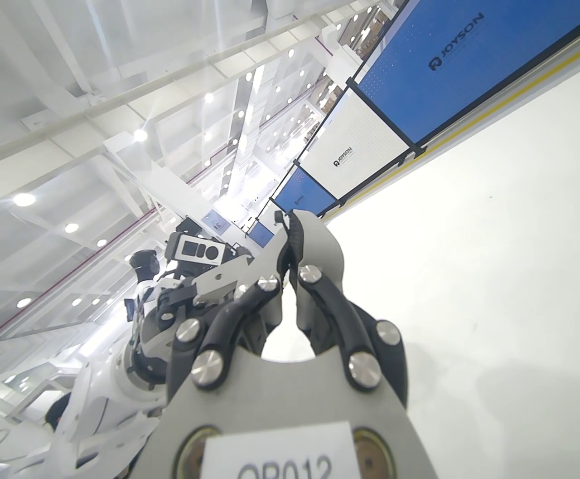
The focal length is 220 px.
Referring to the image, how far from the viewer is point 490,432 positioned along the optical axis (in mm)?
128

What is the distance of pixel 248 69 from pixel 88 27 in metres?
3.89

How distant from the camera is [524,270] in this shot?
0.581 ft

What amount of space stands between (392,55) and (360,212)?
6.702 feet

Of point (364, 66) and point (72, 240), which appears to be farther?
point (72, 240)

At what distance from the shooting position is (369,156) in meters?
2.64

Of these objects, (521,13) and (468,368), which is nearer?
(468,368)

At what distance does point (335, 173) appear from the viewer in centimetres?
307.6

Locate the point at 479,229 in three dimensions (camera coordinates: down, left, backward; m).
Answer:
(0.001, -0.220, -0.243)

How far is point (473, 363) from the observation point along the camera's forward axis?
160 millimetres

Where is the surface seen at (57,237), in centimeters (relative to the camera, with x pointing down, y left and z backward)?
(21.5, 651.1, -548.4)

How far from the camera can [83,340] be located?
646.0 cm

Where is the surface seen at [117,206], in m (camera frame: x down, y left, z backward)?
(-0.747, 5.700, -6.466)

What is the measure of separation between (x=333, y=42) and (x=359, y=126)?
9039 millimetres

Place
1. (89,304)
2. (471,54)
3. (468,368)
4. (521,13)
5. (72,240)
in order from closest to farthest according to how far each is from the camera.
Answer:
(468,368), (521,13), (471,54), (72,240), (89,304)

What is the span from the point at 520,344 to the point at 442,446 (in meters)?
0.09

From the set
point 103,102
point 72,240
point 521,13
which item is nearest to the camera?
point 521,13

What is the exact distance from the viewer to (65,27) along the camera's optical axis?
3.78 meters

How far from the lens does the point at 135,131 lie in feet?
16.47

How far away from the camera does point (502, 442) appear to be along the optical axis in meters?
0.12

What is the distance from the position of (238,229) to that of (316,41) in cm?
843.0

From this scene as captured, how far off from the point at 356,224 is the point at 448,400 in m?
0.45

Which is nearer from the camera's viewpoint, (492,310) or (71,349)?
(492,310)
